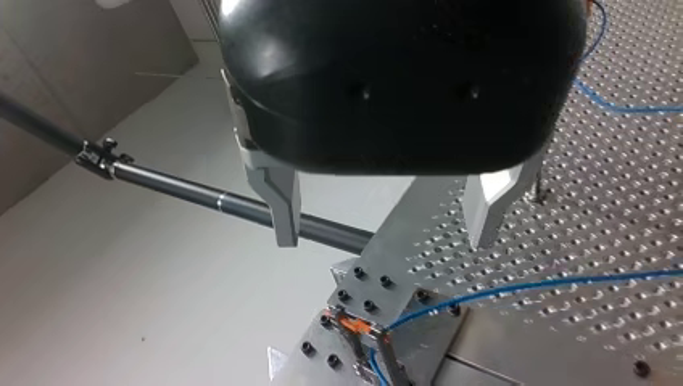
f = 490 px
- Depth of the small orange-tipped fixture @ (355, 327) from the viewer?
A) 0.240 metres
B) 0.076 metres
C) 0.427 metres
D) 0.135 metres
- A
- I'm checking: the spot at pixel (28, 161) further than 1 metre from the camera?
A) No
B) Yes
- B
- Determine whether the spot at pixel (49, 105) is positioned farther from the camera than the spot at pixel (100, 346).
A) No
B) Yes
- B
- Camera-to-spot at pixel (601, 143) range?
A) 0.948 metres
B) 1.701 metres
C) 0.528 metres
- C
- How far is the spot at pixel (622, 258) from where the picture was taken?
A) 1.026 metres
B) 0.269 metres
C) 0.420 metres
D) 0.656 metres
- C
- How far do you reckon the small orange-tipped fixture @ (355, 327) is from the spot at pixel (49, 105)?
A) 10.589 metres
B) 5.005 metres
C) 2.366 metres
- C
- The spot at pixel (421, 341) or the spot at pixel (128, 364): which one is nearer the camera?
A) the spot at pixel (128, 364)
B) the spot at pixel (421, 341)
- B
